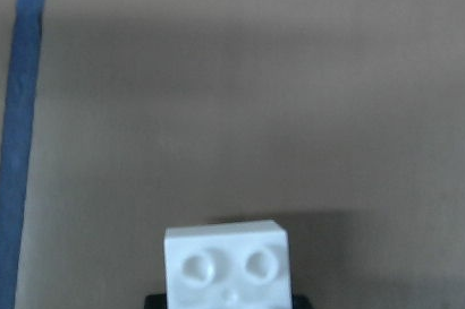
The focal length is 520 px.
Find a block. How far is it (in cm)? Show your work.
Position in the image: (228, 269)
Opposite edges: (166, 295), (290, 286)
Size in pixels = √((290 - 166)² + (295 - 286)²) = 124 px
Physical size ≈ 3.3 cm
Depth = focal length · physical size / size in pixels = 520 · 3.3 / 124 = 13.8 cm
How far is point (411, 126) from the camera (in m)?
0.179
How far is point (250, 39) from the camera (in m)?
0.186
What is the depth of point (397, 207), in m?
0.177
